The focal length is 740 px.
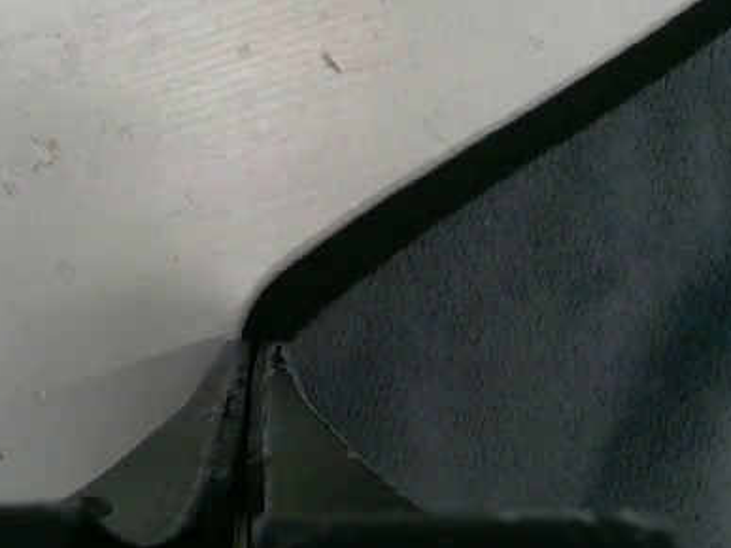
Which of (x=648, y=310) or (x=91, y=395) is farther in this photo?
(x=648, y=310)

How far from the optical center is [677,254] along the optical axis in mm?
189

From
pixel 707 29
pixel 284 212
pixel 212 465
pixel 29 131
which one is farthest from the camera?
pixel 707 29

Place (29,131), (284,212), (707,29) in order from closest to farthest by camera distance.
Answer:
(29,131), (284,212), (707,29)

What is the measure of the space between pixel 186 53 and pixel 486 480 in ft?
0.386

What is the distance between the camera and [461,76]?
161 mm

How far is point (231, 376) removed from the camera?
11.9 cm

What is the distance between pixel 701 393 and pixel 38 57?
0.176 metres

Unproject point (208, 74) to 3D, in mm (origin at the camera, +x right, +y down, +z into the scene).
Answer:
(-31, -39, 140)

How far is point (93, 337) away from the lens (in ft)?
0.458

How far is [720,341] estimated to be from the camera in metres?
0.197

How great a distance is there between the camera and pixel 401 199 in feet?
0.523

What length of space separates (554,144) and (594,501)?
89mm

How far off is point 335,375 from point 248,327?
0.022m

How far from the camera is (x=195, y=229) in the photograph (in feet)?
0.472

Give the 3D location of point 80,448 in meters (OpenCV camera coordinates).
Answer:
(-0.056, 0.034, 0.142)

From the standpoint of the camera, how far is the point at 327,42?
5.84 inches

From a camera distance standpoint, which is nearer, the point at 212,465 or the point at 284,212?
the point at 212,465

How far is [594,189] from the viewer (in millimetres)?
177

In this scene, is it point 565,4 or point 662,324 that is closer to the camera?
point 565,4

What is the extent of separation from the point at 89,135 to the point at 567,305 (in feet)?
0.375

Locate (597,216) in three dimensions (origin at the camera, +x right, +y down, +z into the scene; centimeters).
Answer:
(5.4, -1.4, 17.9)
